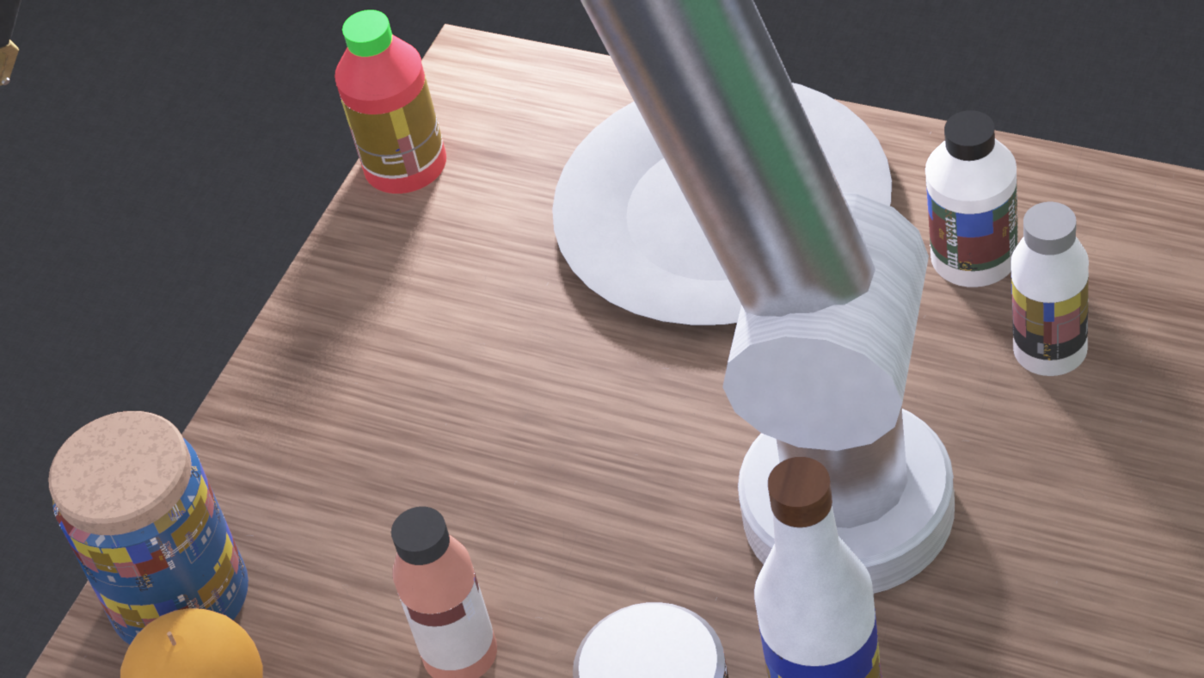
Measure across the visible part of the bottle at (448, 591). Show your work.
Real span ~ 4.3 cm
Edges: (403, 606), (477, 582)
Span in pixels = sqrt((477 - 403)**2 + (606 - 582)**2) = 78 px
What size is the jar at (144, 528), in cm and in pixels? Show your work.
Real span ~ 11.9 cm
Edges: (97, 419), (180, 610)
Span in pixels = sqrt((180 - 97)**2 + (610 - 419)**2) = 208 px
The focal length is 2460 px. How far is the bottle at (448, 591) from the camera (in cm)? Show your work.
Distance from the camera = focal length * real span / span in pixels = 2460 * 4.3 / 78 = 135.6 cm
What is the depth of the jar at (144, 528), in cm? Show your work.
Distance from the camera = focal length * real span / span in pixels = 2460 * 11.9 / 208 = 140.7 cm
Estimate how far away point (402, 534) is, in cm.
132.8
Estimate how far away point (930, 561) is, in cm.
141.0
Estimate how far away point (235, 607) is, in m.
1.449
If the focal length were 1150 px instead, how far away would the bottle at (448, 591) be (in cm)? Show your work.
Distance from the camera = focal length * real span / span in pixels = 1150 * 4.3 / 78 = 63.4 cm
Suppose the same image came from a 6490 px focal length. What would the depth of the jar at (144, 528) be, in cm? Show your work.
Distance from the camera = focal length * real span / span in pixels = 6490 * 11.9 / 208 = 371.3 cm
